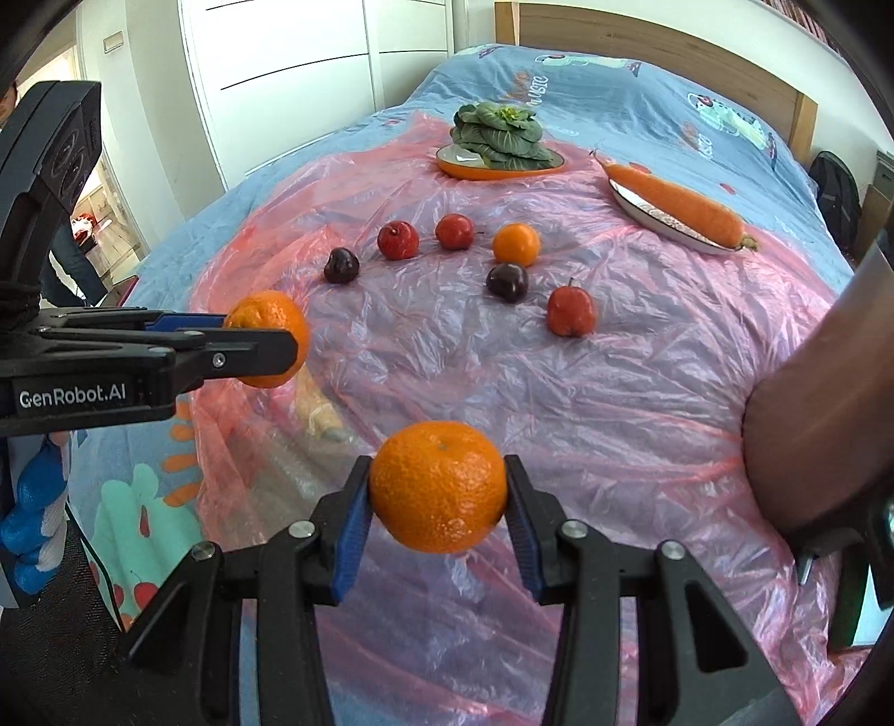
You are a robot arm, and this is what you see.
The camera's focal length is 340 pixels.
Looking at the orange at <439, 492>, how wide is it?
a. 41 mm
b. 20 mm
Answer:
a
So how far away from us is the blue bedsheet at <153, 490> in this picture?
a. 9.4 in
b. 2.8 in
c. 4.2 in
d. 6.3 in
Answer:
d
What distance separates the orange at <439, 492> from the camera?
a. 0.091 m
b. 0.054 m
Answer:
a
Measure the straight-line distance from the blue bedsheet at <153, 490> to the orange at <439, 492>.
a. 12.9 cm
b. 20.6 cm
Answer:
b
